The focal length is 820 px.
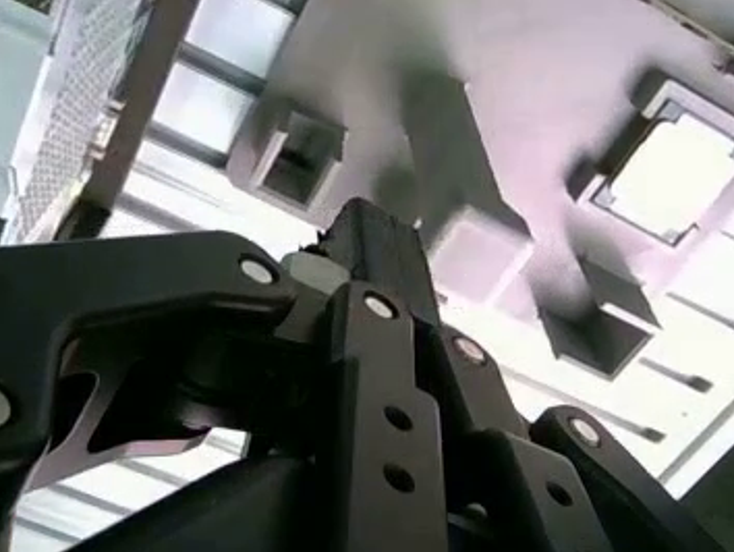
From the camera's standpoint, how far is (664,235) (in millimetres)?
382

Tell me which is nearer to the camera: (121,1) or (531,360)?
(121,1)

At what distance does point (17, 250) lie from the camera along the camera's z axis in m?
0.09

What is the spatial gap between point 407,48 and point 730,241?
0.609 feet

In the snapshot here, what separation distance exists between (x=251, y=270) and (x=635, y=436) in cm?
39.8

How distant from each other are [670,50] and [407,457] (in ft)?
1.02

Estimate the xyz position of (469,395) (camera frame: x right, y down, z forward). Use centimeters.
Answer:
(1.4, 1.7, 11.8)

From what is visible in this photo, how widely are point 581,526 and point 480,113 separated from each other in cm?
29.0

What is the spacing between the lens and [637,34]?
0.35 meters

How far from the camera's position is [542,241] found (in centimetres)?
39.8

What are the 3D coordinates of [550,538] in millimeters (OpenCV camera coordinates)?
(19, 28, 87)

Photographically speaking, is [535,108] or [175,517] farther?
[535,108]

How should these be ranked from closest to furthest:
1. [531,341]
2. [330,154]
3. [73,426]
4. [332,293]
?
[73,426] → [332,293] → [330,154] → [531,341]

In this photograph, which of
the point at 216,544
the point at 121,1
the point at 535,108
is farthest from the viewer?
the point at 535,108

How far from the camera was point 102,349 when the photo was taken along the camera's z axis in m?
0.10

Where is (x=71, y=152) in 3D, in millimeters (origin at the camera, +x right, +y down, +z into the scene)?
(-103, -43, 282)

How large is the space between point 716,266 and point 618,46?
0.13m

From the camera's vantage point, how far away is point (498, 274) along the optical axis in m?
0.24

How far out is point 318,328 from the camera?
0.392ft

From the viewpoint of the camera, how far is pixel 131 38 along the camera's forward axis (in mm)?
307

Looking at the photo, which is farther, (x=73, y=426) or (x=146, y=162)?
(x=146, y=162)

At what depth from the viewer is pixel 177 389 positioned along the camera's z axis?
11.0 centimetres

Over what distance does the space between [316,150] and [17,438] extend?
0.30 meters
